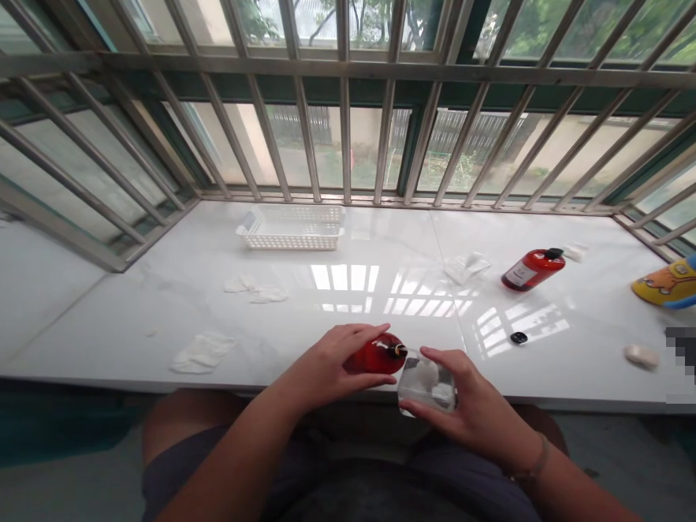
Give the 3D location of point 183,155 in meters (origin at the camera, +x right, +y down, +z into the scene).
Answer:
(-0.492, -0.418, 0.772)

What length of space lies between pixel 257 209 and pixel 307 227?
0.529 feet

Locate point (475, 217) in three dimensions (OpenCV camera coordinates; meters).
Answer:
(0.438, -0.195, 0.810)

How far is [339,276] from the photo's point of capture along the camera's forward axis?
51.43 inches

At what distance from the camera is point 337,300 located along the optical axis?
1.599 metres

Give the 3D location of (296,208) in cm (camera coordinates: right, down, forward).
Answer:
(-14.7, -19.8, 71.6)

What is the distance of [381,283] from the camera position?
4.857 feet

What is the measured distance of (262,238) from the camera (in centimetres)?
63.7

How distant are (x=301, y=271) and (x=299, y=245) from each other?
2.272 feet

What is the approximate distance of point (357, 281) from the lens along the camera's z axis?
130.1cm

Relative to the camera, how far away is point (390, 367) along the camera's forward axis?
1.085 feet

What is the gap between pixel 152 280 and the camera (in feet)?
1.975

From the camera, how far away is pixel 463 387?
0.262m

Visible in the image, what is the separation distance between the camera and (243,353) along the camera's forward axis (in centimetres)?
45.2
